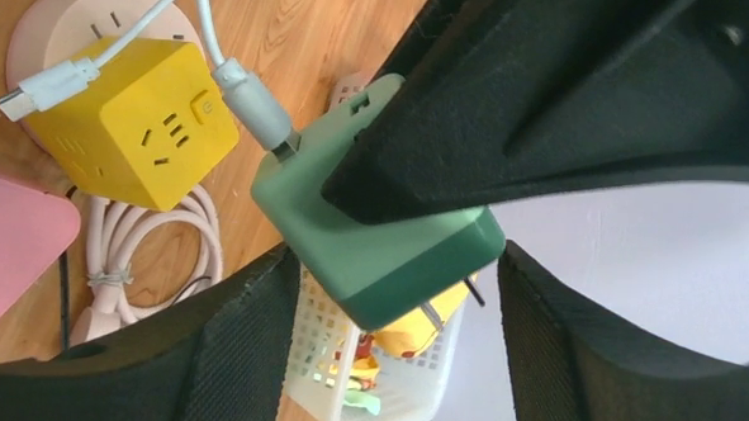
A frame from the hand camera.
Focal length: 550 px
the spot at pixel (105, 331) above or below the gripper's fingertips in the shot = below
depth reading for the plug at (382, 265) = 0.118 metres
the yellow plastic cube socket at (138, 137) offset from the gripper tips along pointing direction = 0.080 metres
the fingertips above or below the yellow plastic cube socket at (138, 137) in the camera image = below
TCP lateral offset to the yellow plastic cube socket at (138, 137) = 0.113 metres left
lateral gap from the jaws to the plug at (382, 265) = 0.002 metres left
